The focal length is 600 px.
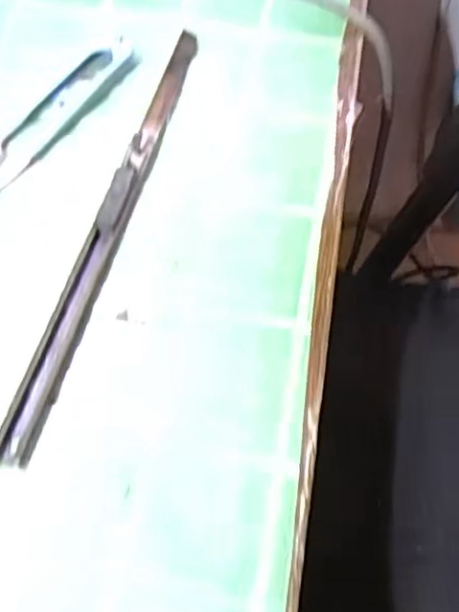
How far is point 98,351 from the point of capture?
200 mm

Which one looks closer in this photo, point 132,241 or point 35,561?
point 35,561

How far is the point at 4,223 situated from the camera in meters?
0.226

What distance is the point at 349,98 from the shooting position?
10.11 inches

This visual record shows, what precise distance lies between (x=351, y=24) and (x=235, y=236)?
12.7cm

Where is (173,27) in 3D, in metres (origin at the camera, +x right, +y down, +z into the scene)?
(-0.026, -0.128, 0.275)

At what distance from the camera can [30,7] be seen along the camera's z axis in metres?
0.279

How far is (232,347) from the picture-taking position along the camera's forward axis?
20.2 centimetres

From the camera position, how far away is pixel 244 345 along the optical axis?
20.2 cm

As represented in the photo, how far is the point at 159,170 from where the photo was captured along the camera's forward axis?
0.238 meters

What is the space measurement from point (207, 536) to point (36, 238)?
0.124m

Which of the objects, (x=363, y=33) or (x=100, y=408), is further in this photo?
(x=363, y=33)

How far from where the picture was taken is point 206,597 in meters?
0.165

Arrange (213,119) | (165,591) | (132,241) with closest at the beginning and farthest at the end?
(165,591)
(132,241)
(213,119)

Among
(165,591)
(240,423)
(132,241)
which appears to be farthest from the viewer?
(132,241)

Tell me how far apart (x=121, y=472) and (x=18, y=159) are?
13.6 centimetres

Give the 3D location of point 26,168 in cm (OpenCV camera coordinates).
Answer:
(-8.2, -5.5, 23.9)

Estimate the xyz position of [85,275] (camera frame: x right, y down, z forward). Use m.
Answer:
(-0.051, -0.011, 0.213)

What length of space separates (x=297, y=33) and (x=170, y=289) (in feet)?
0.480

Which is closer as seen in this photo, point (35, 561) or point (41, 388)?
point (35, 561)

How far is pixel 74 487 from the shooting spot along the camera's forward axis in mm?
179

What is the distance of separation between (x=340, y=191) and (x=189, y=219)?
60mm
